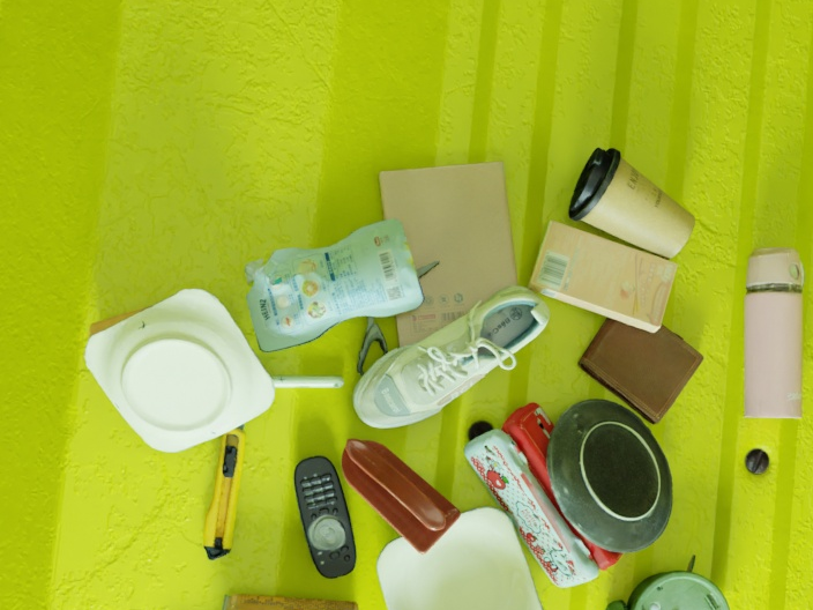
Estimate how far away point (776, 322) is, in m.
1.208
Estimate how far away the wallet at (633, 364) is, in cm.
123.2
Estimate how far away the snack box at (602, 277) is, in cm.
121.6
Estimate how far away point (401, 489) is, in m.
1.117
